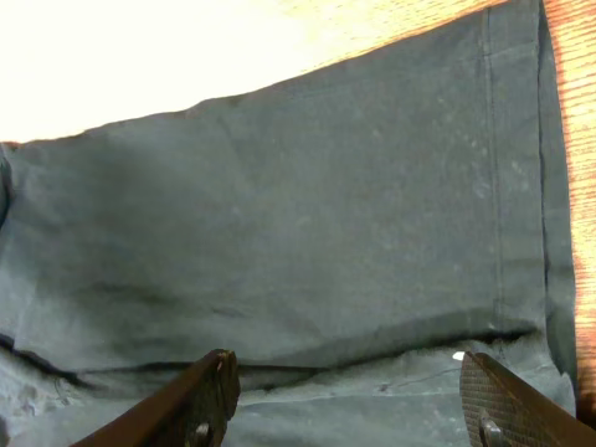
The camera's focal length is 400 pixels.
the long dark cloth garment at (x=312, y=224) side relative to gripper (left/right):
Left.
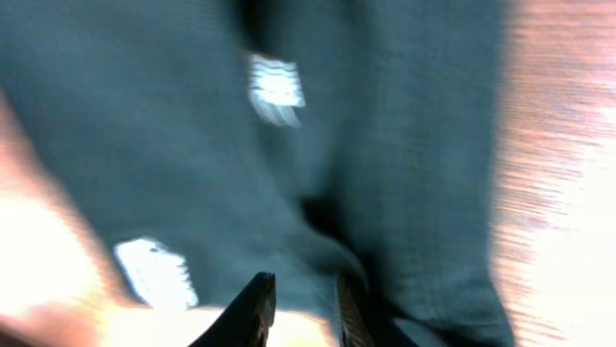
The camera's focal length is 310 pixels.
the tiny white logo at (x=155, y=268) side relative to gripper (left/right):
Left.
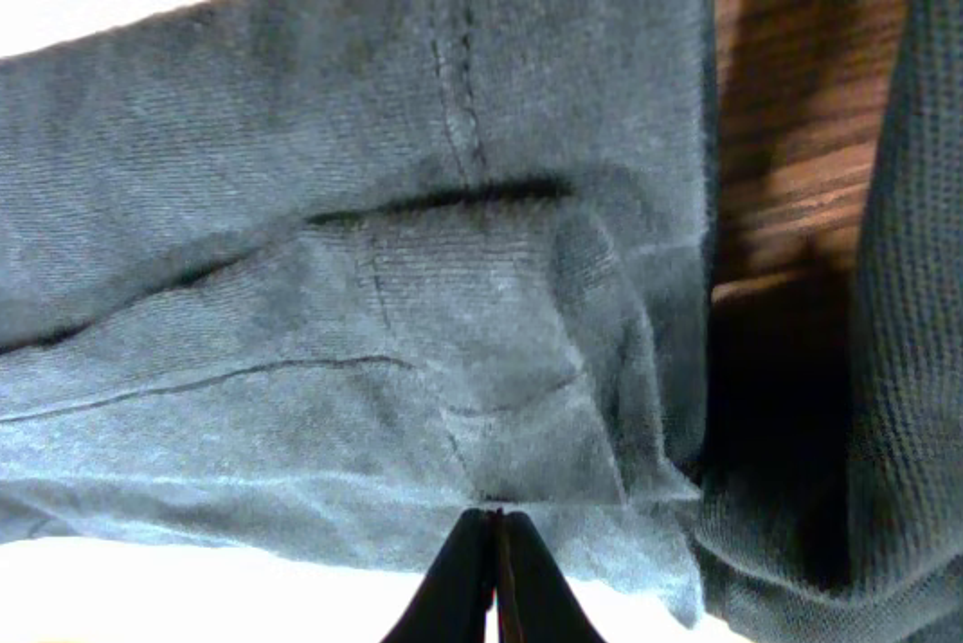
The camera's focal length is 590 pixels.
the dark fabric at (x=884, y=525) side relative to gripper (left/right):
Right.
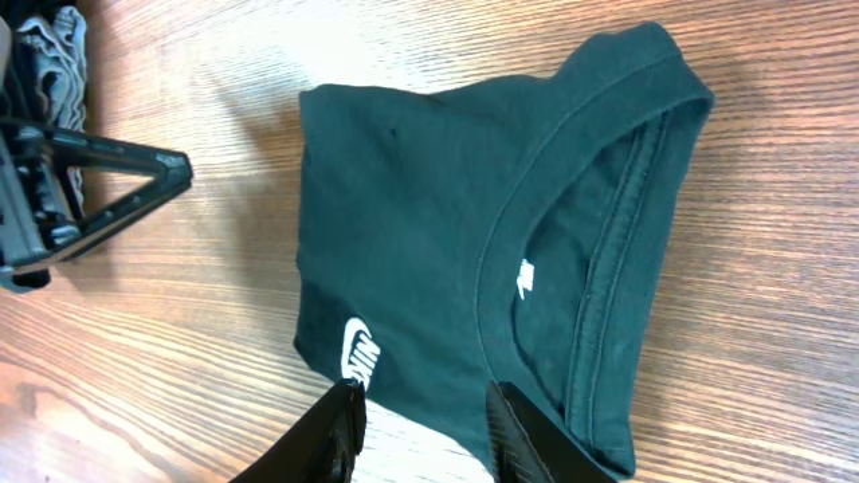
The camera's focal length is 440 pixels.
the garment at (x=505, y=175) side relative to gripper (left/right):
Right.
